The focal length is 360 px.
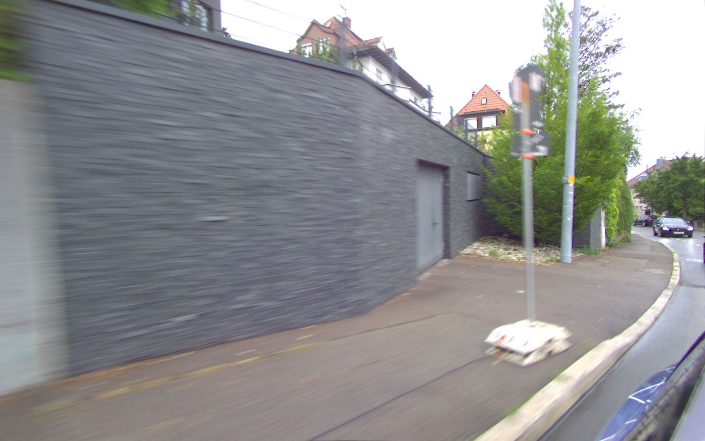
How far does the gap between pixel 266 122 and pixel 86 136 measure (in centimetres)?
156

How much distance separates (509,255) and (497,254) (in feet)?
1.13

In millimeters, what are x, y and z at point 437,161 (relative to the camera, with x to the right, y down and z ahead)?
(2022, -1178, 8223)

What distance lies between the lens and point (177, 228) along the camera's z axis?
328 centimetres

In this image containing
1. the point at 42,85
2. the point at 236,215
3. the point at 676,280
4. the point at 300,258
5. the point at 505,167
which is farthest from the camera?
the point at 505,167

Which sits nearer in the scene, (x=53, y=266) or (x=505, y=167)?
(x=53, y=266)

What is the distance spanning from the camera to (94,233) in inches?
113

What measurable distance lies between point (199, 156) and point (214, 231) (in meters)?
0.69

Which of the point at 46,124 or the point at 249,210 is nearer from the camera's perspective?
the point at 46,124

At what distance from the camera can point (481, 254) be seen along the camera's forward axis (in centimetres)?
1005

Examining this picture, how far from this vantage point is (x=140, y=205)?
3.07 metres

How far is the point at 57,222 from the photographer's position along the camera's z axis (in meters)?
2.73

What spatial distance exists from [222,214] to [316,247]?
3.74ft

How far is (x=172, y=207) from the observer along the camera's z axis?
10.6ft

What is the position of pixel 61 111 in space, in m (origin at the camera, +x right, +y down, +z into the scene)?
(-2.13, -0.75, 2.71)

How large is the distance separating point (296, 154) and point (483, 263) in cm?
666

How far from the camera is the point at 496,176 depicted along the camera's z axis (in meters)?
12.0

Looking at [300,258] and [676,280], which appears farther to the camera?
[676,280]

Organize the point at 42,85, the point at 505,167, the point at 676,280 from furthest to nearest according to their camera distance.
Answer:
1. the point at 505,167
2. the point at 676,280
3. the point at 42,85

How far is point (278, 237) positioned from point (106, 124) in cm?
179

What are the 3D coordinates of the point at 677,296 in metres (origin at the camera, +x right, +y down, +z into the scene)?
(6.27, 1.47, 6.94)

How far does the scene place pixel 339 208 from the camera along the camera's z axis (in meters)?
4.43

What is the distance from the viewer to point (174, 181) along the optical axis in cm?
322
